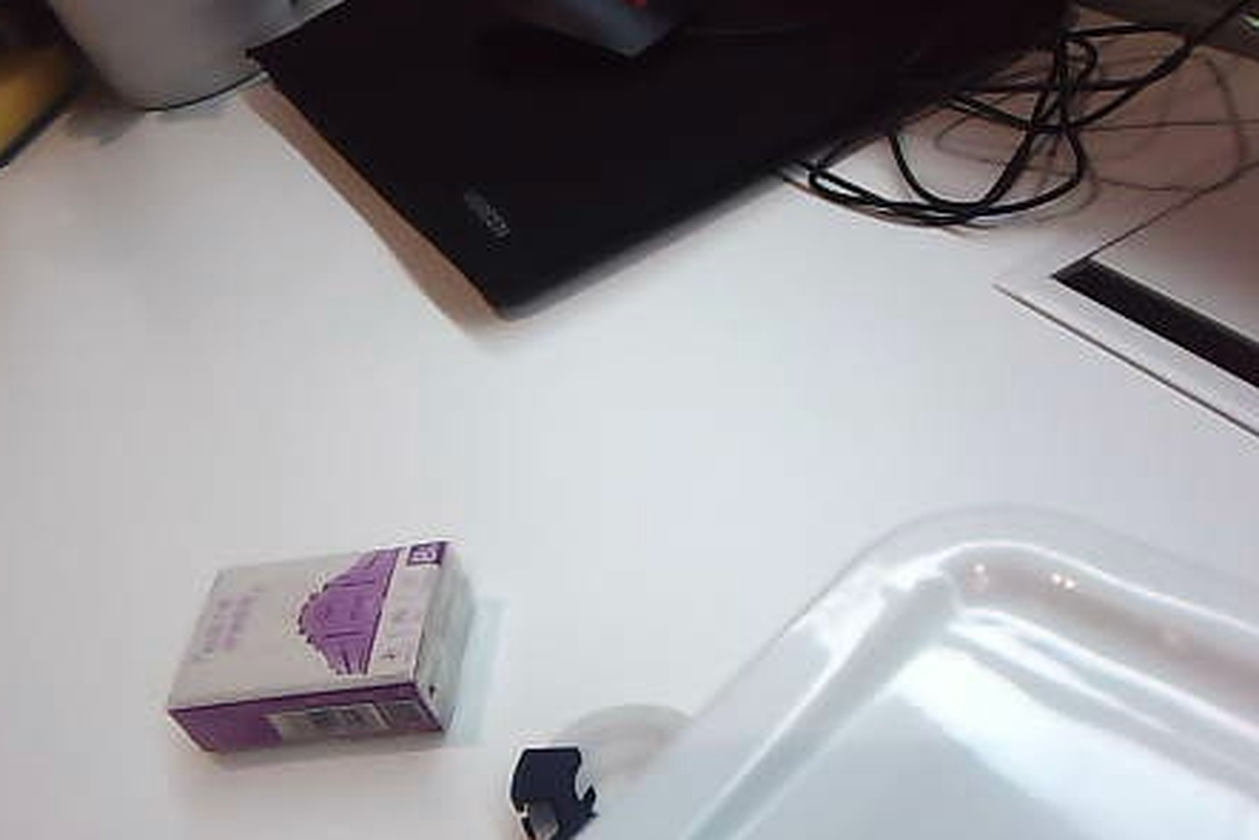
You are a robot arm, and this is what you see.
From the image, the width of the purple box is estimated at 2.1 inches.
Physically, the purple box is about 3.1 inches in length.
